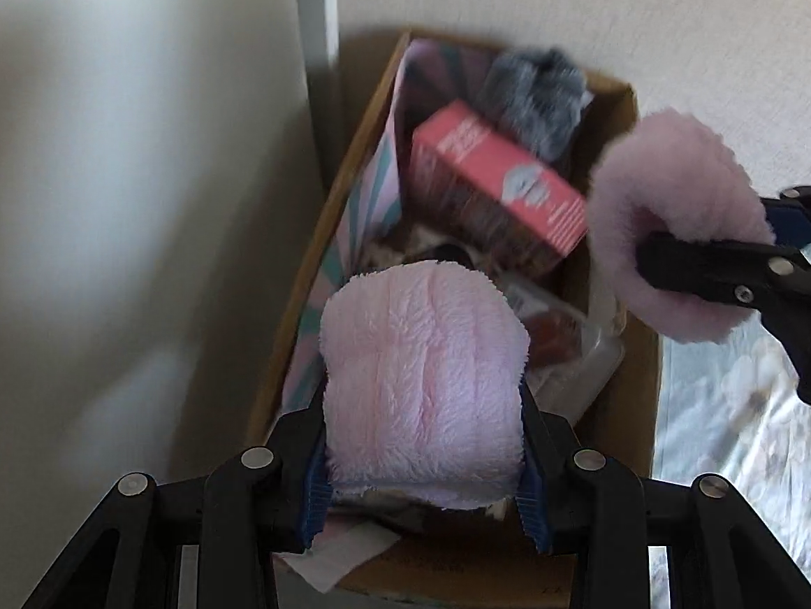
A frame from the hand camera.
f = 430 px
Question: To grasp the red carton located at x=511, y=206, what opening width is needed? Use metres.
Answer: 0.065 metres.

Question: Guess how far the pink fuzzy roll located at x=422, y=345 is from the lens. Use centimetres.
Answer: 9.4 centimetres.

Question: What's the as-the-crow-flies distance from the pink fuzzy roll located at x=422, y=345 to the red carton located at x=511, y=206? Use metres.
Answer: 0.152 metres.

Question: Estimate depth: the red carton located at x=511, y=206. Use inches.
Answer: 8.9 inches.

